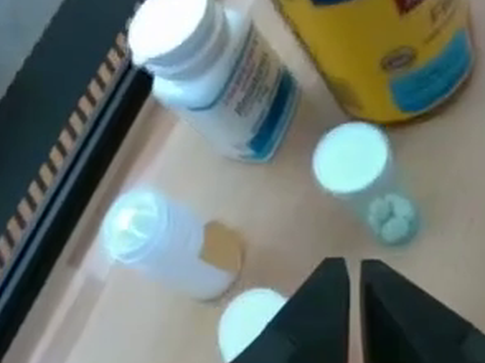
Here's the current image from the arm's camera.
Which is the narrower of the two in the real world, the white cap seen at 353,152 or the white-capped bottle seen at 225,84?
the white cap

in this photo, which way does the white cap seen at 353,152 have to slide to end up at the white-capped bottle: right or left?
left

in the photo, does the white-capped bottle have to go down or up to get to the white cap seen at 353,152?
down

